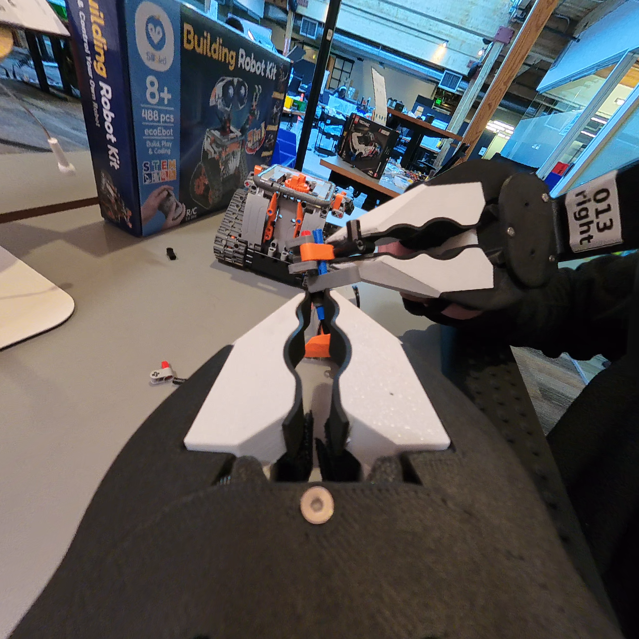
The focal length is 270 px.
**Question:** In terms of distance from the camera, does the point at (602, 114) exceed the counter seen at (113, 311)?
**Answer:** Yes

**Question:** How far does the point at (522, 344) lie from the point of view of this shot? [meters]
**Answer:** 0.359 meters

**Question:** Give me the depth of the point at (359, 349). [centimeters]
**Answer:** 9.2 centimeters

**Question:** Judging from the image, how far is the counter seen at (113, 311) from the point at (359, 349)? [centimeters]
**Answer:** 25.1 centimeters

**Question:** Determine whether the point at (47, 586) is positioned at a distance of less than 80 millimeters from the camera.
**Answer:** Yes

